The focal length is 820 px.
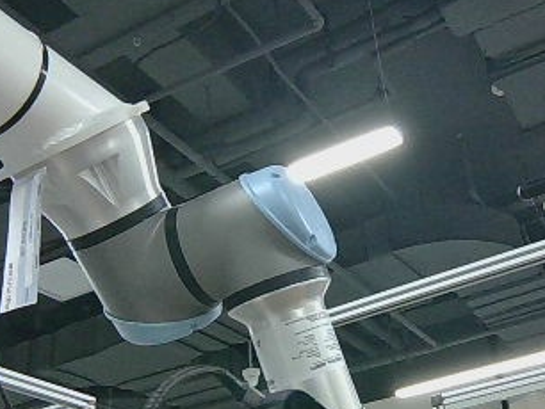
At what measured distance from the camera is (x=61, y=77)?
817 mm

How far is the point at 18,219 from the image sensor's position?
2.628 feet

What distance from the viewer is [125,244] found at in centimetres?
85.4

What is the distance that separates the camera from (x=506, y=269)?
1472 millimetres

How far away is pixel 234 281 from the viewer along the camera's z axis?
2.721ft

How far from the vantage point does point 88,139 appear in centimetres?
81.8

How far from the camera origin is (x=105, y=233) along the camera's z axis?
85.1cm

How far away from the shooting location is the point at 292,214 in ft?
2.701

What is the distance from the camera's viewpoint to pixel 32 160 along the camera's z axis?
0.810m
